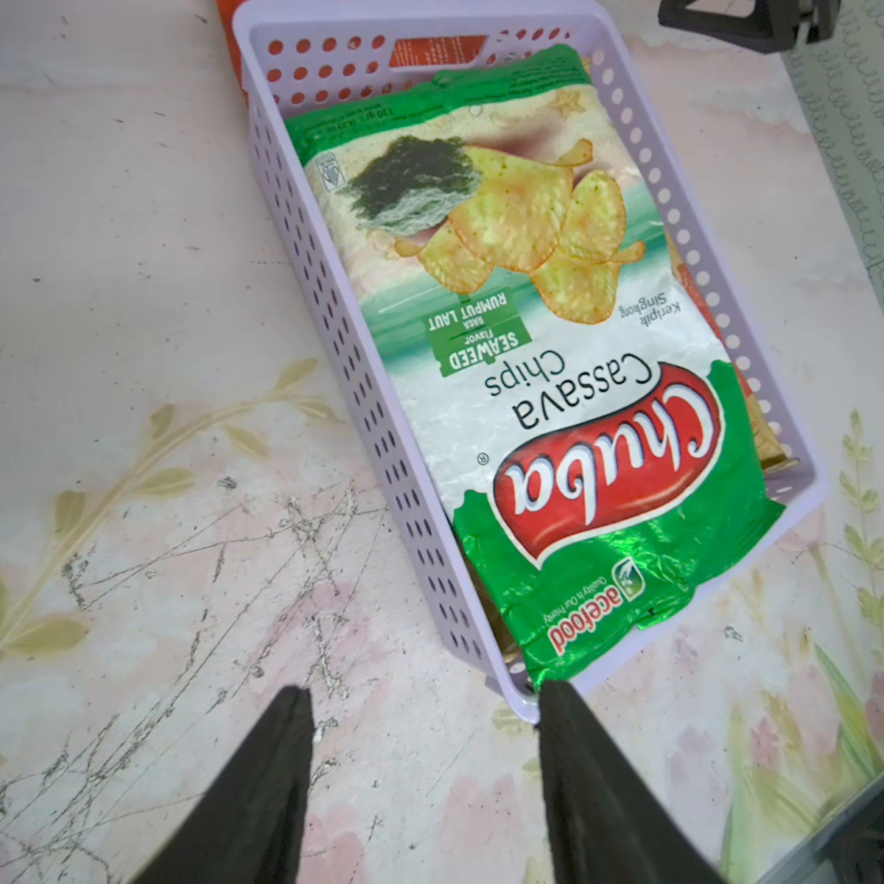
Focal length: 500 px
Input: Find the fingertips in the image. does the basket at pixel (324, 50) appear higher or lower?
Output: higher
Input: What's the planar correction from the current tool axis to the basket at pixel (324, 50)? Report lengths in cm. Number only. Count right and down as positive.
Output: [-5.6, -13.9]
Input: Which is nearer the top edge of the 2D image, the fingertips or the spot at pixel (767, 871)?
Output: the fingertips
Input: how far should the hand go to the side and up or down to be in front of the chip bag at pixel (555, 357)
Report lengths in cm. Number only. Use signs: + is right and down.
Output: [6.6, -0.4]
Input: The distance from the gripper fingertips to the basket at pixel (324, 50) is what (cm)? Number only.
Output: 30.7
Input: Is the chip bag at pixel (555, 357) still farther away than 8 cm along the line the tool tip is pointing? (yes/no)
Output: yes
